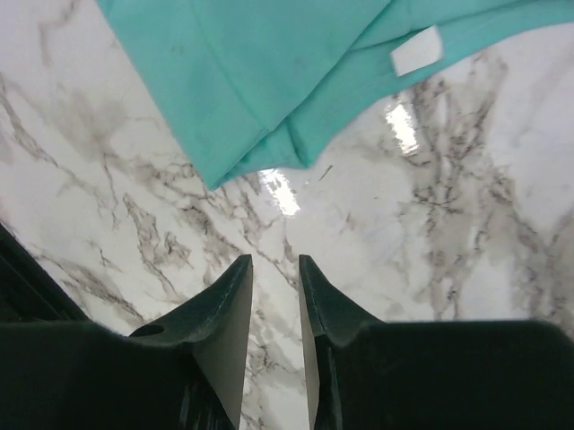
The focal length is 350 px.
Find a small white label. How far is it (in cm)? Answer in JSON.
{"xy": [421, 51], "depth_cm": 18.9}
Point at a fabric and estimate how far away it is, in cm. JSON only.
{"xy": [254, 81], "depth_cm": 19.3}
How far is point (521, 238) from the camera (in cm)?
24.3
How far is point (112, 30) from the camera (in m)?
0.198
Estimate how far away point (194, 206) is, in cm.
25.6
